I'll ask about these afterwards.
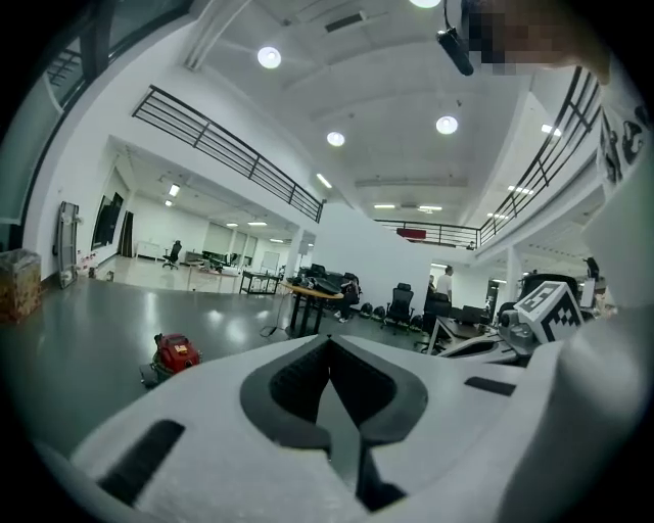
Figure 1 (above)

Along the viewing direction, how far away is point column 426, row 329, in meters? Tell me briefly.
About 2.40 m.
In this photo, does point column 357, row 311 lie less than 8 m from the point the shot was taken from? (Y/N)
Y.
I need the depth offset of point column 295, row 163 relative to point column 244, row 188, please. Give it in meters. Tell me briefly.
Close to 1.50 m.
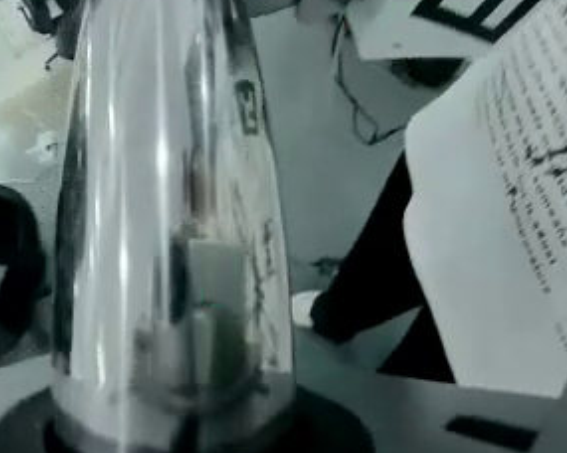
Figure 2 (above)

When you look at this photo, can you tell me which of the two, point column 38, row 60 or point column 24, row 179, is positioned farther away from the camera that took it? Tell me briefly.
Point column 38, row 60 is the more distant one.
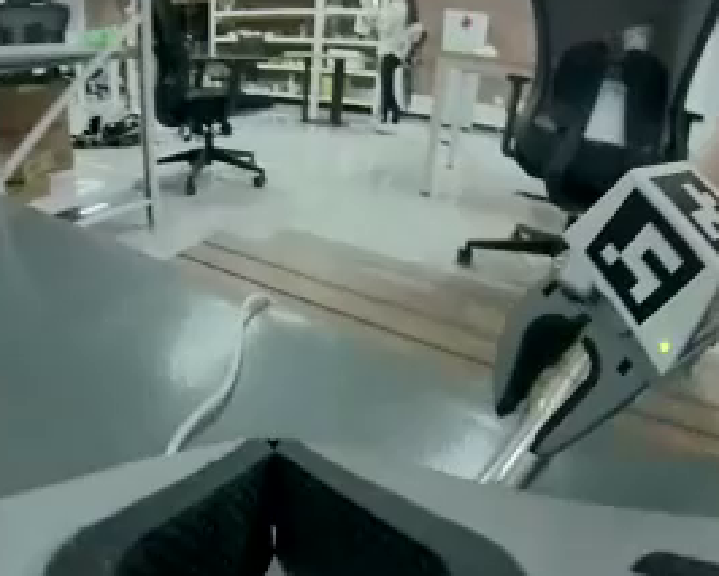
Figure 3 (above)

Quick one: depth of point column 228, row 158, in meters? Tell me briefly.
The depth is 1.97 m.
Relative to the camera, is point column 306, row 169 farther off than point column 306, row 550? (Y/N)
Y.
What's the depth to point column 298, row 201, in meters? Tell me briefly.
About 1.91 m from the camera.
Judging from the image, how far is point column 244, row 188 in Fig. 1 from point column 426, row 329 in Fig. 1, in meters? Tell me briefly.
Around 4.95 m.
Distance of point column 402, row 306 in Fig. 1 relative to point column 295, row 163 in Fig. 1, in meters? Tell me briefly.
roughly 5.54 m
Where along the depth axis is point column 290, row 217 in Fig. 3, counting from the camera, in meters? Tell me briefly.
Looks like 1.70 m.
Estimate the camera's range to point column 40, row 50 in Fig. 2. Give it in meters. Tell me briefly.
The depth is 2.12 m.
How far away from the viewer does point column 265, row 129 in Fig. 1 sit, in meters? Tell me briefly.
Around 3.49 m.
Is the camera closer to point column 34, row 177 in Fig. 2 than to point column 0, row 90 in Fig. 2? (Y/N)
Y.
